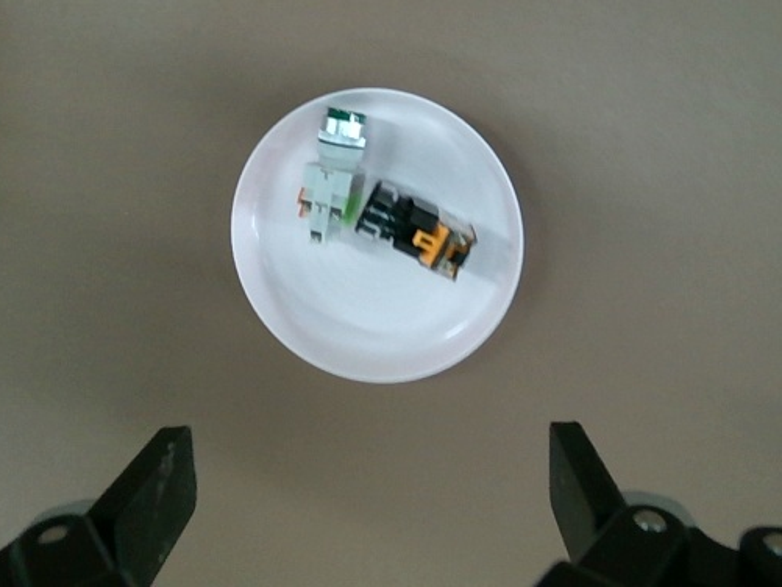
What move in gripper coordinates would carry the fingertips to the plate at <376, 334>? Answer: Left: 0.01 meters; down: 0.05 meters; forward: 0.23 meters.
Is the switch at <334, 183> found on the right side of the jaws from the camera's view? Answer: No.
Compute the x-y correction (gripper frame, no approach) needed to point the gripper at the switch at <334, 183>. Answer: Left: 0.03 meters; up: 0.06 meters.
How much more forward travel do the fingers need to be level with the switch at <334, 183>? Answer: 0.20 meters.
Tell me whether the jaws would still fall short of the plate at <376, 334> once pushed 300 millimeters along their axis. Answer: No.
